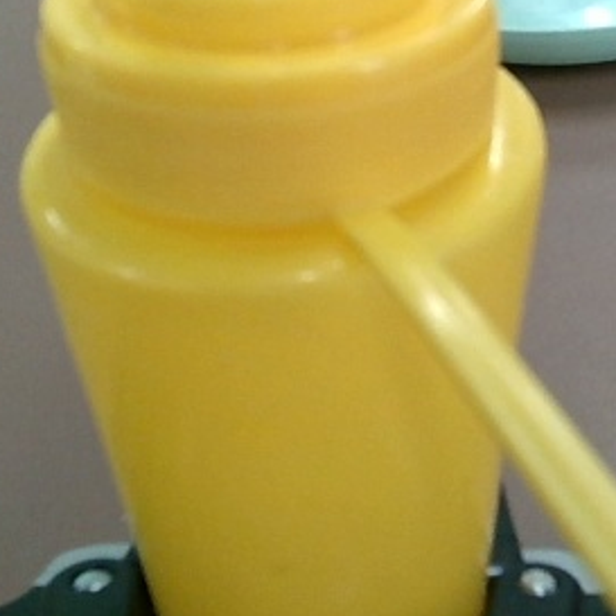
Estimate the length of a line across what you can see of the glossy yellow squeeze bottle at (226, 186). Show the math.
Real size ≈ 4.8 cm
Endpoints: (26, 163), (532, 223)
Size in pixels = √((532 - 26)² + (223 - 163)²) = 510 px
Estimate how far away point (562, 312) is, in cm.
24.3
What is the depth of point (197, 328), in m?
0.074
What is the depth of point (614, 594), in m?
0.064
